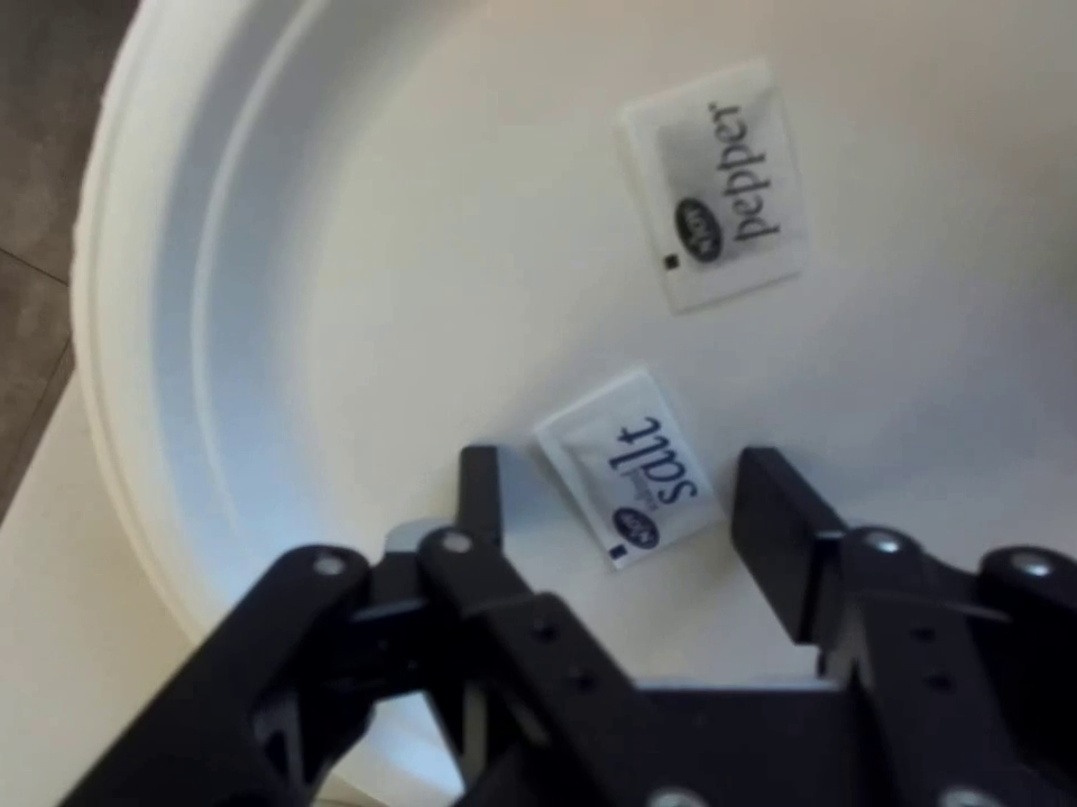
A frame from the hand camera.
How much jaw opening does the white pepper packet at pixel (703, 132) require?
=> 2.7 centimeters.
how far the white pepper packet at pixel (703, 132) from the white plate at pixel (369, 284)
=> 6.4 centimeters.
